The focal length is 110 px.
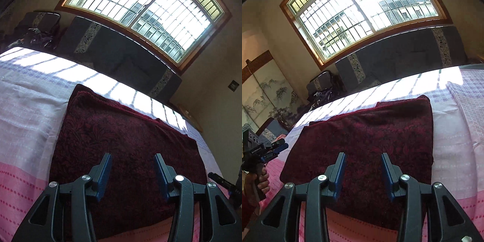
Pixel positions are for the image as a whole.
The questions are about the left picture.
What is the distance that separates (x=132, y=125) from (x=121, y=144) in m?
0.053

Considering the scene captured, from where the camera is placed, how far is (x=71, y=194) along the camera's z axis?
0.063 m

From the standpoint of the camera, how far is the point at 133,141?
20.0 centimetres

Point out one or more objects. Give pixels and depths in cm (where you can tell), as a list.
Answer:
- dark red patterned cloth [128,134]: 20.3 cm
- bed sheet [16,115]

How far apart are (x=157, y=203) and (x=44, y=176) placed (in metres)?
0.180

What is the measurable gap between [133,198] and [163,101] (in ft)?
4.782

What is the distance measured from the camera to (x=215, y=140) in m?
1.268

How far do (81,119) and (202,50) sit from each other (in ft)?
6.167

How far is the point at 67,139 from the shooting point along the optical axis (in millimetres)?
141

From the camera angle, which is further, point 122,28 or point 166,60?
point 166,60

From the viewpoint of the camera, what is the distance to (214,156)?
120.3cm

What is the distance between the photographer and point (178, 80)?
4.261ft

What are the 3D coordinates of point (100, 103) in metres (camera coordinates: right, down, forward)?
(-0.038, -0.031, 0.207)

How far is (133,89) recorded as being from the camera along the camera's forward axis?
0.534 meters

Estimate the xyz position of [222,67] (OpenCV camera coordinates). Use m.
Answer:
(1.741, -0.988, 1.243)

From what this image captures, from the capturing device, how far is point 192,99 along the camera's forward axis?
5.590 ft

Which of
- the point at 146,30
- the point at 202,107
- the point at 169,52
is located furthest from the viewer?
the point at 202,107

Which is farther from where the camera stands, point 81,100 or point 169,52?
point 169,52
